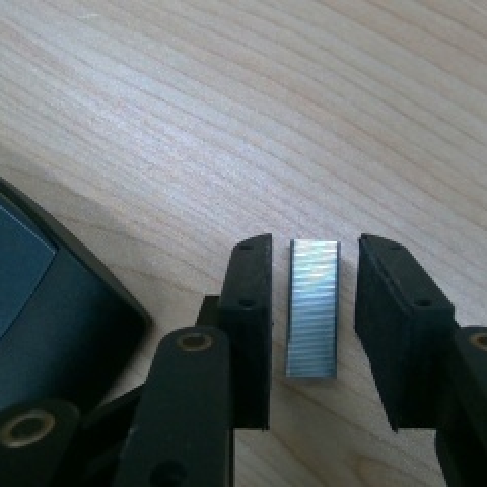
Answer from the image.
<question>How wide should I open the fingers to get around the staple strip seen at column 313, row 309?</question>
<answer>Roughly 1.2 centimeters.</answer>
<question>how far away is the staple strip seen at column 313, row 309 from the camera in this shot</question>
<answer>Roughly 11.2 centimeters.</answer>
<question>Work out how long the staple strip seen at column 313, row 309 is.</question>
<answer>Roughly 3.5 centimeters.</answer>
